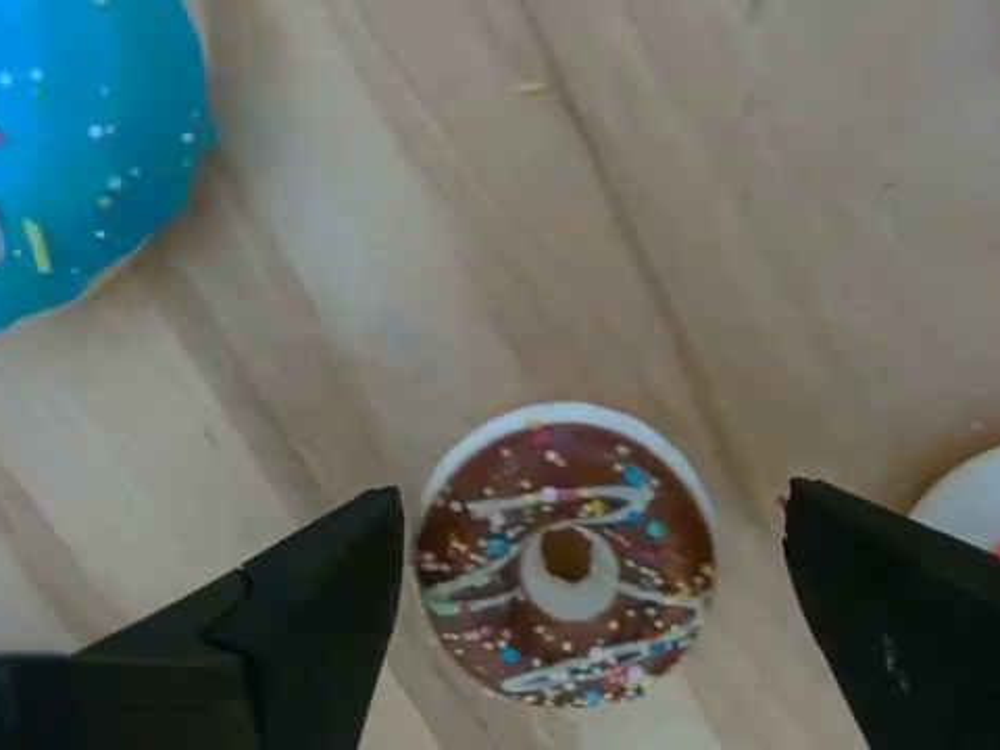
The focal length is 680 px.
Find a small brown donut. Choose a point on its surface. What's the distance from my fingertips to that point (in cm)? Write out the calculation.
Where the fingertips would meet: at (588, 500), depth ≈ 11.0 cm
Small brown donut: at (565, 559), depth ≈ 10.4 cm
Ahead = object depth - fingertip depth = 10.4 - 11.0 = -0.6 cm
Right of the fingertips ≈ -0.4 cm
Down from the fingertips ≈ 0.8 cm
Straight-line distance = sqrt(ahead^2 + right^2 + down^2) = sqrt((-0.6)^2 + (-0.4)^2 + 0.8^2) = 1.1 cm
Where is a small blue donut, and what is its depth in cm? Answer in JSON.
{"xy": [36, 132], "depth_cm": 7.6}
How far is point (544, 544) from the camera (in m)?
0.10
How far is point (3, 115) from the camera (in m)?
0.07
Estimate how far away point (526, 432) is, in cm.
9.8
